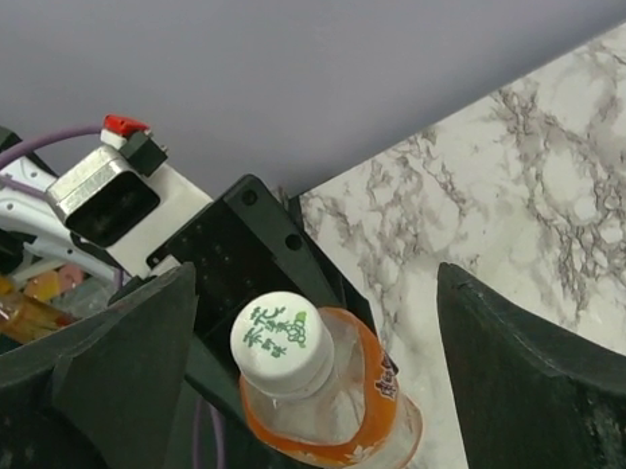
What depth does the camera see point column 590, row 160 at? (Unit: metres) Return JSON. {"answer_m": 0.610}
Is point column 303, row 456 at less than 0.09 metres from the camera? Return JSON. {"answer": false}
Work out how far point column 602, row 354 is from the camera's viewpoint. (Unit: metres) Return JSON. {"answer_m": 0.080}
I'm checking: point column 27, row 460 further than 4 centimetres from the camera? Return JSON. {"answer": true}
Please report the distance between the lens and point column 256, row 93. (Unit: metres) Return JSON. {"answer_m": 0.746}
